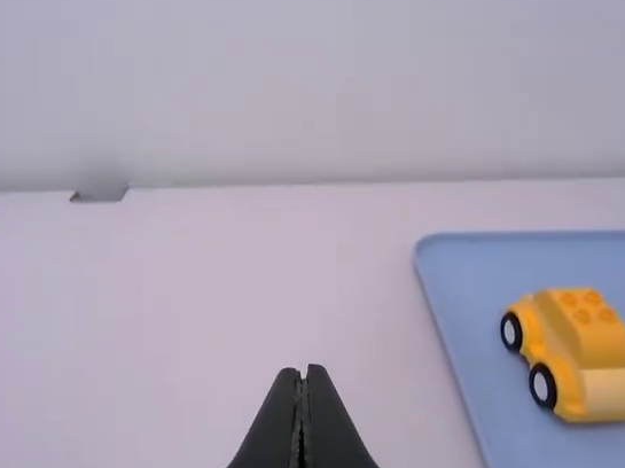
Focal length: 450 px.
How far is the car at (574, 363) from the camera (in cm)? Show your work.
Actual span ≈ 8.5 cm
Edges: (551, 288), (593, 421)
Apparent span = √((593 − 551)² + (421 − 288)²) = 139 px
Depth = focal length × actual span ÷ apparent span = 450 × 8.5 ÷ 139 = 27.5 cm
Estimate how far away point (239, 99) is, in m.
0.539
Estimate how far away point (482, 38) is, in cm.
50.4
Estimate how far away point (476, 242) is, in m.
0.456
